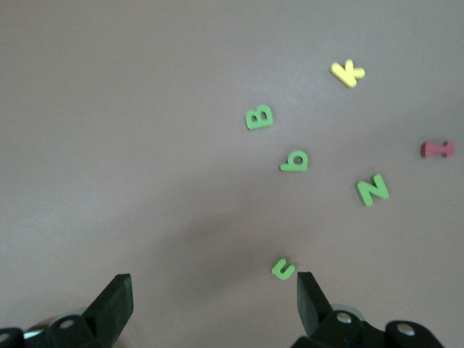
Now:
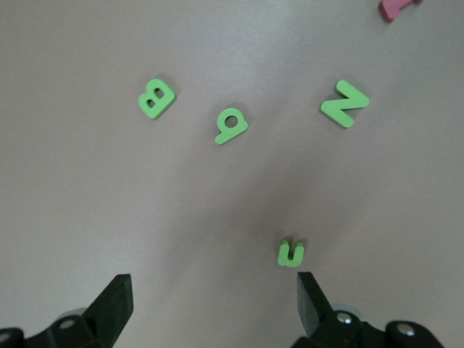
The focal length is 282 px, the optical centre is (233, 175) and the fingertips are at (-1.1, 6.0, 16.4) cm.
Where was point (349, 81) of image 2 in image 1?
[382, 177]
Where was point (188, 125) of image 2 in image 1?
[269, 146]
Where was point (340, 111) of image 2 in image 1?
[368, 192]
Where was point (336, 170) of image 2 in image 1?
[345, 228]
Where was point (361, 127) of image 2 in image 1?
[375, 210]
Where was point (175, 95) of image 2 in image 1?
[272, 123]
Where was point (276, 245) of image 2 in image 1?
[276, 258]
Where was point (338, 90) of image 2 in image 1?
[373, 179]
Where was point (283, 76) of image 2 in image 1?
[344, 150]
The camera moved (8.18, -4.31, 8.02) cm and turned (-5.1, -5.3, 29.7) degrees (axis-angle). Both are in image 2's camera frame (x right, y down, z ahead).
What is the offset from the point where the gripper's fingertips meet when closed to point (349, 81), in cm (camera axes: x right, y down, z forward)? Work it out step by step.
Match in image 1: (382, 177)
Lens distortion: small
Corrected for the turn = (382, 177) rotated by (5.1, 5.3, -29.7) degrees = (392, 66)
Parallax in x = 392 - 349 = 43 px
Pixels from centre = 392 - 233 = 159 px
Depth = (focal length · move right - pixels from centre · move ahead) / parallax = (282 · 8.18 - 159 · 8.02) / 43 = (2306.76 - 1275.18) / 43 = 1031.58 / 43 = 24.0 cm
Right of the camera ≈ 10.0 cm
Down from the camera ≈ -8.1 cm
Offset = (right, down, depth) - fingertips = (10.0, -8.1, 24.0) - (-1.1, 6.0, 16.4) = (11.1, -14.1, 7.6) cm
Between the fingers? no
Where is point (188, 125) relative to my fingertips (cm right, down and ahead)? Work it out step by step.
Match in image 1: (269, 146)
Lens distortion: small
Corrected for the turn = (269, 146) rotated by (5.1, 5.3, -29.7) degrees = (269, 100)
Parallax in x = 269 - 188 = 81 px
Pixels from centre = 269 - 233 = 36 px
Depth = (focal length · move right - pixels from centre · move ahead) / parallax = (282 · 8.18 - 36 · 8.02) / 81 = (2306.76 - 288.72) / 81 = 2018.04 / 81 = 24.9 cm
Right of the camera = (x - centre x) · depth / focal length = (188 - 233) · 24.9 / 282 = -4.0 cm
Down from the camera = (y - centre y) · depth / focal length = (125 - 175) · 24.9 / 282 = -4.4 cm
Offset = (right, down, depth) - fingertips = (-4.0, -4.4, 24.9) - (-1.1, 6.0, 16.4) = (-2.9, -10.4, 8.5) cm
Between the fingers? no
